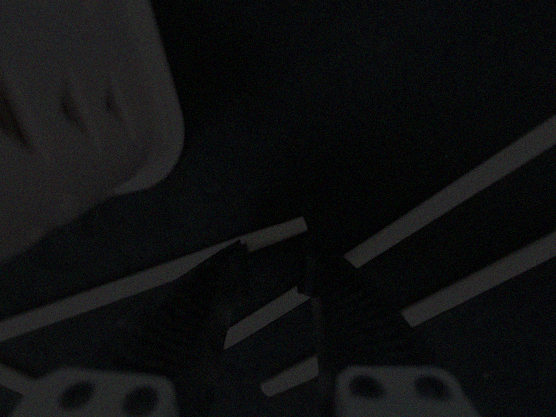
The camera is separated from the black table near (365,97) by 10.9 cm.
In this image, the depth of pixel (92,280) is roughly 13.6 cm.
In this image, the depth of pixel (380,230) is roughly 12.3 cm.
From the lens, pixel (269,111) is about 11.3 cm away.
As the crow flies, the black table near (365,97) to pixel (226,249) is 5.9 cm.
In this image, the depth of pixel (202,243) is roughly 12.9 cm.
